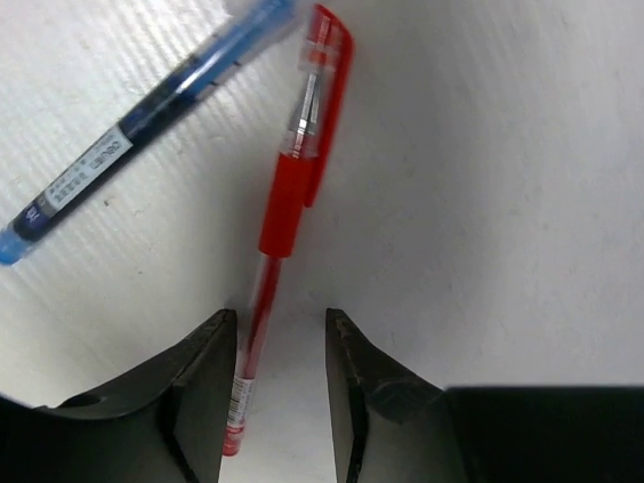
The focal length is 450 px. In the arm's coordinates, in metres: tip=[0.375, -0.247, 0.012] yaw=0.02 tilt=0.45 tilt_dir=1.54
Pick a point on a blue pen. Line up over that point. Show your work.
Blue pen: pixel (265, 13)
Where the gripper would land: (280, 316)
Gap right in the picture ≈ -0.001 m
Gap up in the picture ≈ 0.089 m
Picture right, in the arm's axes = (cos(yaw), sin(yaw)) = (cos(0.02), sin(0.02)) = (1.000, 0.020)
Picture up, in the arm's axes = (-sin(yaw), cos(yaw)) = (-0.020, 1.000)
Move = gap right × picture right + gap up × picture up = -0.001 × (1.000, 0.020) + 0.089 × (-0.020, 1.000) = (-0.003, 0.089) m
Target = tip + move = (0.375, -0.247) + (-0.003, 0.089) = (0.372, -0.158) m
Distance to move = √((-0.003)² + 0.089²) = 0.089 m
Lined up before the move (within 0.02 m)? 0.089 ≥ 0.02, so no
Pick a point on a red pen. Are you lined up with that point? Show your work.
Red pen: pixel (325, 57)
Where the gripper would land: (280, 316)
Gap right in the picture ≈ 0.014 m
Gap up in the picture ≈ 0.079 m
Picture right, in the arm's axes = (cos(yaw), sin(yaw)) = (cos(0.02), sin(0.02)) = (1.000, 0.020)
Picture up, in the arm's axes = (-sin(yaw), cos(yaw)) = (-0.020, 1.000)
Move = gap right × picture right + gap up × picture up = 0.014 × (1.000, 0.020) + 0.079 × (-0.020, 1.000) = (0.012, 0.079) m
Target = tip + move = (0.375, -0.247) + (0.012, 0.079) = (0.387, -0.168) m
Distance to move = √(0.012² + 0.079²) = 0.080 m
Lined up (within 0.02 m)? 0.080 ≥ 0.02, so no
